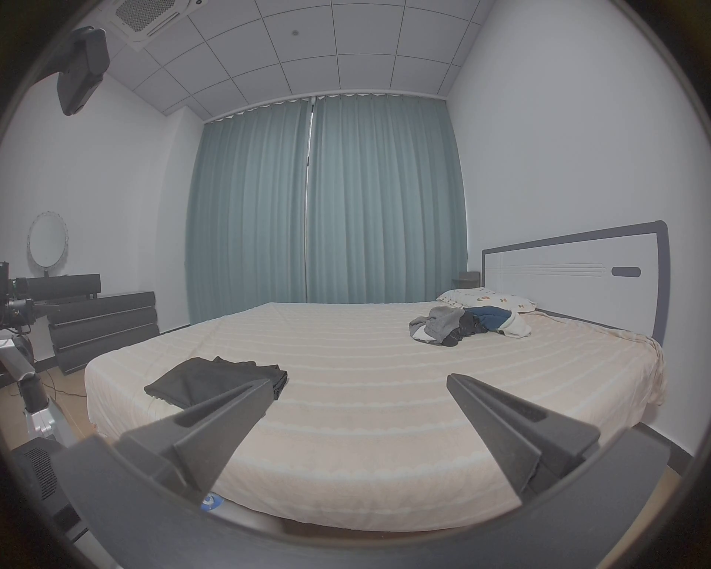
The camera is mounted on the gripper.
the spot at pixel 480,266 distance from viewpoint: 5.3 ft.
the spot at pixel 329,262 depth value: 6.1 ft.
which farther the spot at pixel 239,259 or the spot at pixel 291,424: The spot at pixel 239,259.
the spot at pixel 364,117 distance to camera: 5.8 ft.
